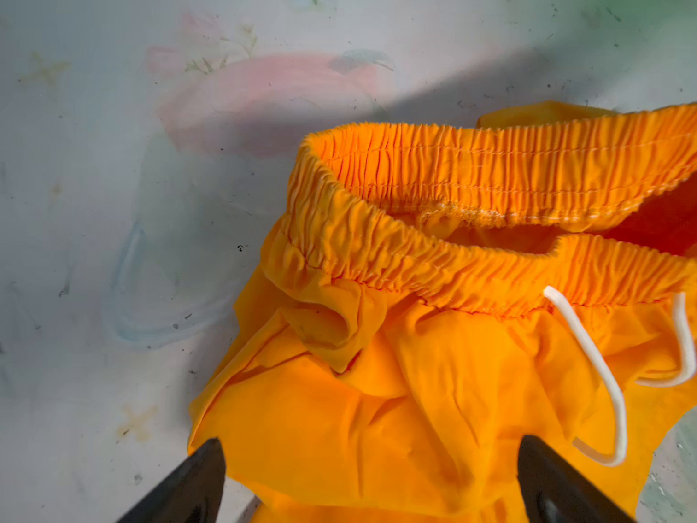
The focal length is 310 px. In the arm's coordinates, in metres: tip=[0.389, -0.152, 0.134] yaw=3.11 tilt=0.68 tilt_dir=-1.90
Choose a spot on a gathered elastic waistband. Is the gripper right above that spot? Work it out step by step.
Gathered elastic waistband: pixel (465, 266)
Spot straight below the gripper: (334, 398)
Gap right in the image ≈ 0.049 m
Gap up in the image ≈ 0.059 m
Image right, in the arm's axes = (cos(yaw), sin(yaw)) = (cos(3.11), sin(3.11)) = (-1.000, 0.032)
Image up, in the arm's axes = (-sin(yaw), cos(yaw)) = (-0.032, -1.000)
Move = gap right · image right + gap up · image up = 0.049 · (-1.000, 0.032) + 0.059 · (-0.032, -1.000) = (-0.051, -0.057) m
Goal = tip + move = (0.389, -0.152) + (-0.051, -0.057) = (0.338, -0.209) m
Length of the move = √((-0.051)² + (-0.057)²) = 0.076 m
Lined up (within 0.02 m)? 0.076 ≥ 0.02, so no
